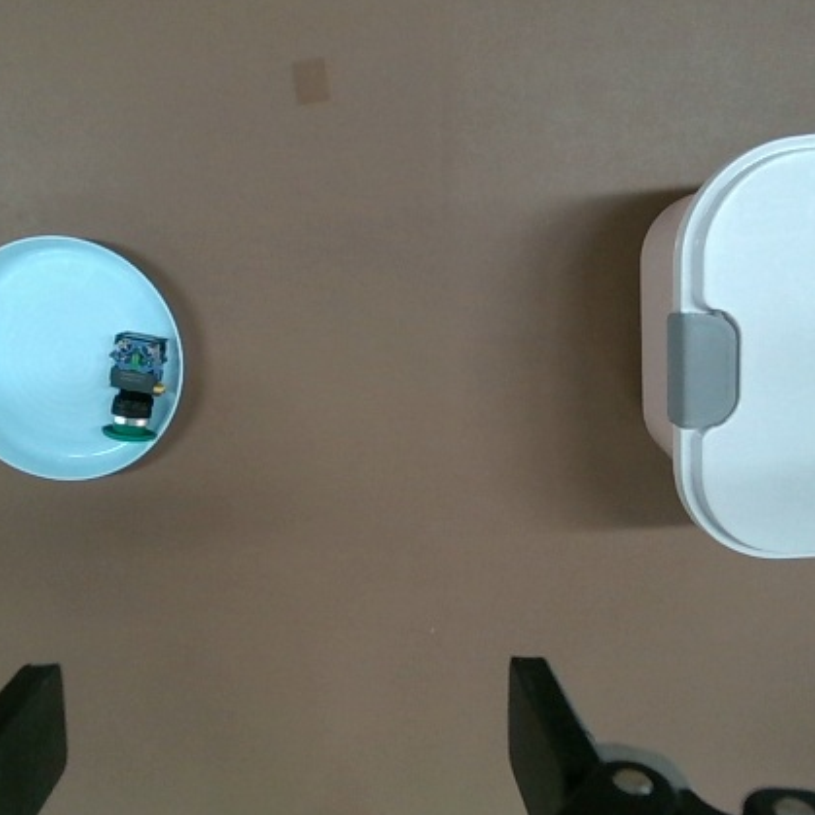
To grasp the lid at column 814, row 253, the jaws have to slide right.
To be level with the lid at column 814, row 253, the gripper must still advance 0.244 meters.
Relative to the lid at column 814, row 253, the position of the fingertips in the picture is lower.
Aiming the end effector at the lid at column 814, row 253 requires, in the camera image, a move up.
